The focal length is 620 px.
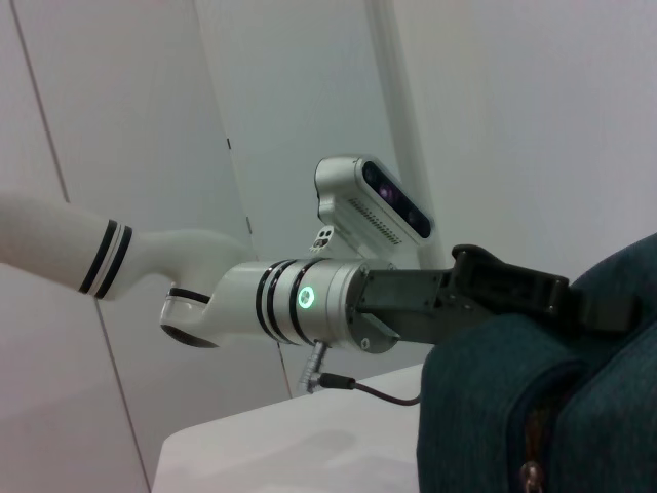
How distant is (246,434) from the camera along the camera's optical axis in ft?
2.072

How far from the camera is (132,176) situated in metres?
1.494

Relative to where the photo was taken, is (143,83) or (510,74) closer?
(510,74)

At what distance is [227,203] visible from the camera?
149.5 centimetres

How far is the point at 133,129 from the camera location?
4.874ft

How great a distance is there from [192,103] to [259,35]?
22.2 centimetres

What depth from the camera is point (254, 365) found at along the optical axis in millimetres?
1528

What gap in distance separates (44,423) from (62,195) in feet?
1.773

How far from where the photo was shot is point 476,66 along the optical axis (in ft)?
3.349

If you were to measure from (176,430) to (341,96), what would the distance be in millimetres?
898

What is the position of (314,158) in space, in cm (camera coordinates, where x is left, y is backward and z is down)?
(5.0, -146.8, -21.3)

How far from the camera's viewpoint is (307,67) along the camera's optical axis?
4.747 feet

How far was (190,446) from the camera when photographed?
63.5cm

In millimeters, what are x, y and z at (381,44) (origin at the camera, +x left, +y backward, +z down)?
(-104, -1433, -468)

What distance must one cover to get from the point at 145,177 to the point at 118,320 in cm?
35.0

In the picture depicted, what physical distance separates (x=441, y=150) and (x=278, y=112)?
41.6 centimetres

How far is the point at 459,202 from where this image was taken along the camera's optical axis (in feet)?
4.079

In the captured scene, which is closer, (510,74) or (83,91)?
(510,74)

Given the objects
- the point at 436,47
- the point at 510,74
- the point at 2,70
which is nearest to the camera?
the point at 510,74

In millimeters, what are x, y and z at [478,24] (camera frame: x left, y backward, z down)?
(-223, -978, -351)

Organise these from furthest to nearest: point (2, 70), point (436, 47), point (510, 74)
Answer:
point (2, 70) → point (436, 47) → point (510, 74)

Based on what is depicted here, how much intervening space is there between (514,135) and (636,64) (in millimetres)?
294
